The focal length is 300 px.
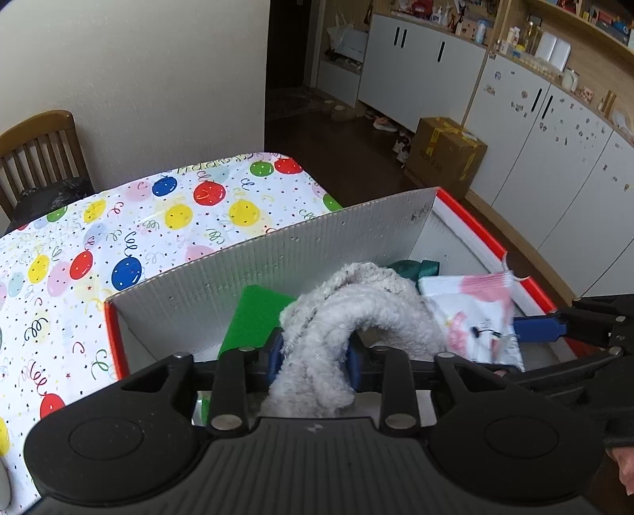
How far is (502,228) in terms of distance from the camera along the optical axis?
5.080ft

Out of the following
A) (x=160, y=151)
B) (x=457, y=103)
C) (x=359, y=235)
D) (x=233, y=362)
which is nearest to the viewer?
(x=233, y=362)

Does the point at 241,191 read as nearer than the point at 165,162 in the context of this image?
Yes

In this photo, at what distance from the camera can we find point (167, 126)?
2.990 feet

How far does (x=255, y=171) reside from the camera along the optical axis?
1.339 ft

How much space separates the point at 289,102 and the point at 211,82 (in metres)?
1.664

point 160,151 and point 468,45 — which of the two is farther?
point 468,45

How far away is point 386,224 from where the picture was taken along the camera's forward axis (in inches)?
9.74

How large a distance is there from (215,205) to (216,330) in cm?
18.8

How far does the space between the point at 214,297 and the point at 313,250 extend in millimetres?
79

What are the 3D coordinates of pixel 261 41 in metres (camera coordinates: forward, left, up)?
(0.855, 0.196, 0.821)

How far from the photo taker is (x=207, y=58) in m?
0.802

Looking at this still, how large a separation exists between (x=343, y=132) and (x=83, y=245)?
2.145 metres

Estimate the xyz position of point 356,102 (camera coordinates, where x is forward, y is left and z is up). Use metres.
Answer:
(2.253, -0.353, 1.378)

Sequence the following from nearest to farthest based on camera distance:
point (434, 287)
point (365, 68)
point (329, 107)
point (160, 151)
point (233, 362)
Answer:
point (233, 362) < point (434, 287) < point (160, 151) < point (365, 68) < point (329, 107)

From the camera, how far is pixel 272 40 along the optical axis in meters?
2.102

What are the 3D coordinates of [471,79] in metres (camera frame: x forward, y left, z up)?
(1.314, -0.917, 1.083)

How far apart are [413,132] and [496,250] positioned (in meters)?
2.065

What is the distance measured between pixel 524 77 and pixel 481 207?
0.874 metres

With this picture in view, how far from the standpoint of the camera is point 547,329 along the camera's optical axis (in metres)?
0.147

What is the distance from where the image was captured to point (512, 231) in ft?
4.900

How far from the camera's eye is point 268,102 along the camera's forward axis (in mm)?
2296

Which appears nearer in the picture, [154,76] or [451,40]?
[154,76]
